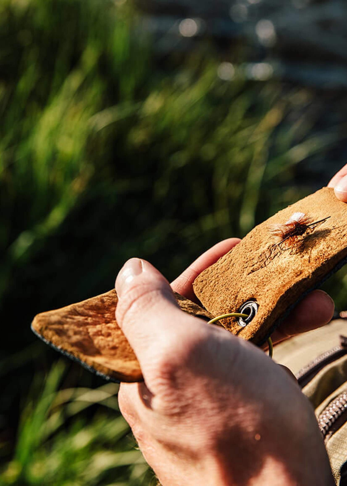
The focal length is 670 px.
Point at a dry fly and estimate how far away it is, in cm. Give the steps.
Pixel: (293, 230)
Opposite edges: (273, 239), (329, 216)
Span in the image = sqrt((329 - 273)**2 + (239 - 216)**2) = 61 px
Real span ~ 2.5 cm
Depth = focal length * real span / span in the image = 670 * 2.5 / 61 = 27.5 cm
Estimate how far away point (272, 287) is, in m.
0.264
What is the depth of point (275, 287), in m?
0.263
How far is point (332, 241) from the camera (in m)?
0.265
